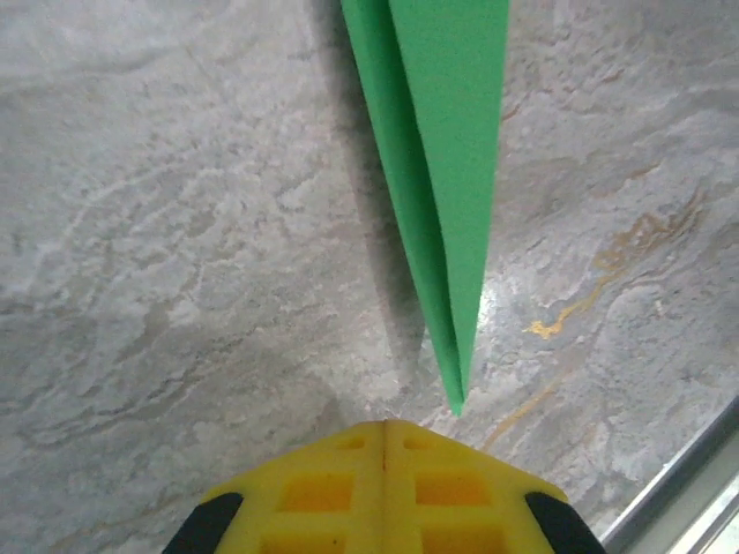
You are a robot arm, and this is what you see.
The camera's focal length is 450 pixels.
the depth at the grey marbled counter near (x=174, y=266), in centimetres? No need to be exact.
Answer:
8
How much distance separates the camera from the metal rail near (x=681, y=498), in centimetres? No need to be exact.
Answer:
17
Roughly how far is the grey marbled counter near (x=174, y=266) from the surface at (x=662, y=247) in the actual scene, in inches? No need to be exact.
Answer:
5
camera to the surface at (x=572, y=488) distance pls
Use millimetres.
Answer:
137
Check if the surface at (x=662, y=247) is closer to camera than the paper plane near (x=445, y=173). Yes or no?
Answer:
no
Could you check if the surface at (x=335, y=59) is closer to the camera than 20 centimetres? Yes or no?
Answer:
yes
